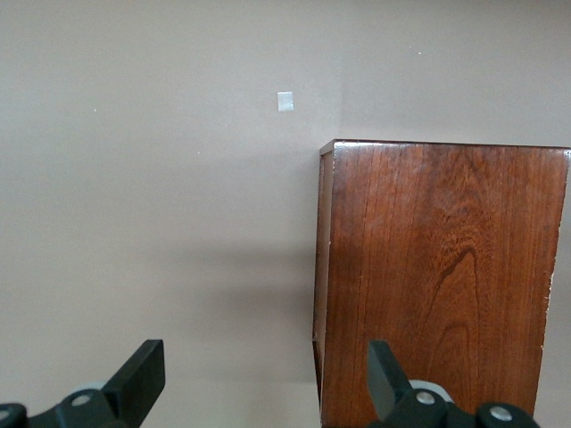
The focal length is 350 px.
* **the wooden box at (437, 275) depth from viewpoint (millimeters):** 387
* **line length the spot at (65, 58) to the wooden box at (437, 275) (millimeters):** 643
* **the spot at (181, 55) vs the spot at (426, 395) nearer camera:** spot at (426, 395)
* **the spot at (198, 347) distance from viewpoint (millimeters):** 626
